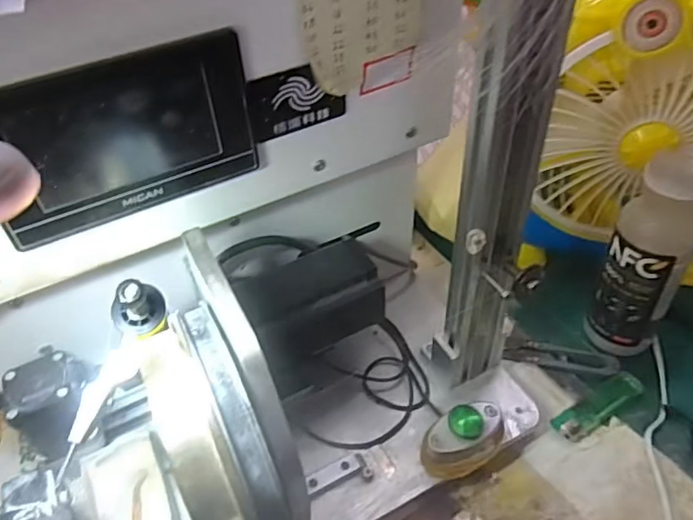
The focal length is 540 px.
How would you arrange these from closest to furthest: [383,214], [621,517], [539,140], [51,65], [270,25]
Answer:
[51,65] → [270,25] → [539,140] → [621,517] → [383,214]

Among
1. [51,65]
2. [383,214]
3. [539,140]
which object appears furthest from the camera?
[383,214]

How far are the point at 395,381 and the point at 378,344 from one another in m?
0.04

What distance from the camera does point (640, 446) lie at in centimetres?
40.8

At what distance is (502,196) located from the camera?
12.31 inches

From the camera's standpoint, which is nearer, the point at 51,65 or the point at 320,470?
the point at 51,65

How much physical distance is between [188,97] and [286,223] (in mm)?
172

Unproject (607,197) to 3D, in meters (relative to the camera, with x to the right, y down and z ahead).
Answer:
(0.218, -0.055, 0.469)

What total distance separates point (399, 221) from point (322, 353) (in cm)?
13.1

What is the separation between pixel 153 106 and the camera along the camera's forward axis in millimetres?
254

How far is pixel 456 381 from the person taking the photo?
433 millimetres

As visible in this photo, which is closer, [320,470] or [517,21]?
[517,21]

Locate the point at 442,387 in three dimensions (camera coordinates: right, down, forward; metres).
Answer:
(0.072, 0.097, 0.438)

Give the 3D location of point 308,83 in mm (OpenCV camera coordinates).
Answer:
(-22, -100, 292)

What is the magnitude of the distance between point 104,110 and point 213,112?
55mm

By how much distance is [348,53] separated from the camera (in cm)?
29.0

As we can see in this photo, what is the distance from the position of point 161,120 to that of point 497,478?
33.7cm

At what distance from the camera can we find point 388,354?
0.47 m

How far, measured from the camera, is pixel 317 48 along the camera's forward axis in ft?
0.91

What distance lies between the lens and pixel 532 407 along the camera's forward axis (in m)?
0.42

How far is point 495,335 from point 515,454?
0.292 ft

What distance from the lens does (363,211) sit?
0.46 metres

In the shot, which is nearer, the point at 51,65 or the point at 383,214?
the point at 51,65
